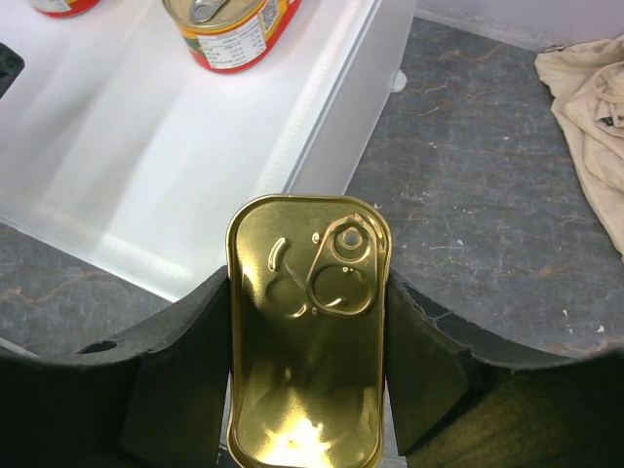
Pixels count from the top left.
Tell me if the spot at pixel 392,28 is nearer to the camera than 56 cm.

yes

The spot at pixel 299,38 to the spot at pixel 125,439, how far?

about 26.1 cm

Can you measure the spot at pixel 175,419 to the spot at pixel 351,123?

about 31.6 cm

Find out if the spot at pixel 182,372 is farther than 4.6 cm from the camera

yes

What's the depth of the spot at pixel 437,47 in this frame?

about 60.4 cm

